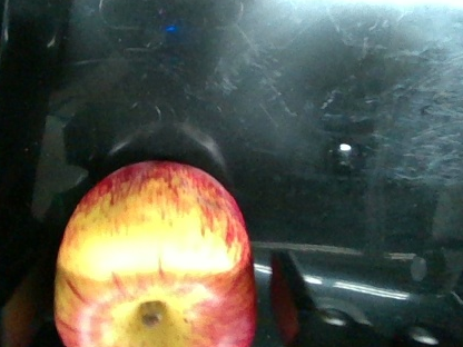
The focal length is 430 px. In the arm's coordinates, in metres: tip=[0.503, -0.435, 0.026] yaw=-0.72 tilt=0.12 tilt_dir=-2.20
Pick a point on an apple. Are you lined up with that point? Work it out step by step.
Apple: pixel (155, 278)
Spot straight below the gripper: (160, 278)
Gap right in the image ~ 0.001 m
Gap up in the image ~ 0.023 m
Image right, in the arm's axes = (cos(yaw), sin(yaw)) = (cos(-0.72), sin(-0.72)) = (0.752, -0.659)
Image up, in the arm's axes = (-sin(yaw), cos(yaw)) = (0.659, 0.752)
Move = gap right * image right + gap up * image up = 0.001 * (0.752, -0.659) + 0.023 * (0.659, 0.752) = (0.016, 0.017) m
Goal = tip + move = (0.503, -0.435) + (0.016, 0.017) = (0.519, -0.418) m
Length of the move = sqrt(0.016**2 + 0.017**2) = 0.023 m
Lined up (within 0.02 m)? 0.023 >= 0.02, so no
